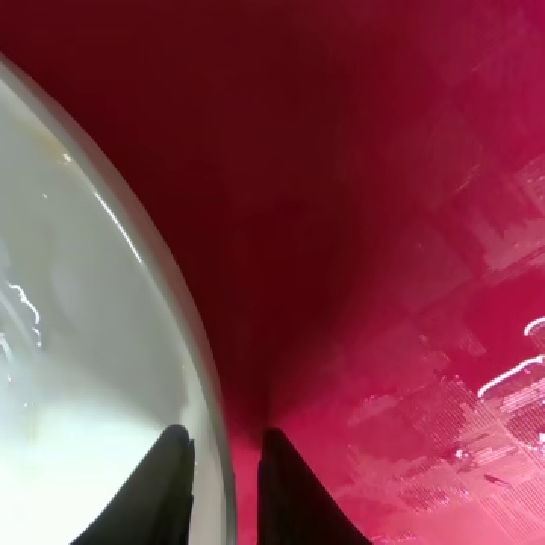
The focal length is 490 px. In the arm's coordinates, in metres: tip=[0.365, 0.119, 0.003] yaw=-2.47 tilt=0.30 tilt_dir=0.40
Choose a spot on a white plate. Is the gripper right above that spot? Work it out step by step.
White plate: at (8, 362)
Going straight down, the gripper lands at: (223, 443)
Offset right in the picture ≈ -0.051 m
Offset up in the picture ≈ 0.008 m
Picture right, in the arm's axes = (cos(yaw), sin(yaw)) = (cos(-2.47), sin(-2.47)) = (-0.783, -0.622)
Picture up, in the arm's axes = (-sin(yaw), cos(yaw)) = (0.622, -0.783)
Move = offset right · picture right + offset up · picture up = -0.051 · (-0.783, -0.622) + 0.008 · (0.622, -0.783) = (0.045, 0.025) m
New position = tip + move = (0.365, 0.119) + (0.045, 0.025) = (0.410, 0.144) m
Length of the move = √(0.045² + 0.025²) = 0.051 m
Lined up (within 0.02 m)? 0.051 ≥ 0.02, so no
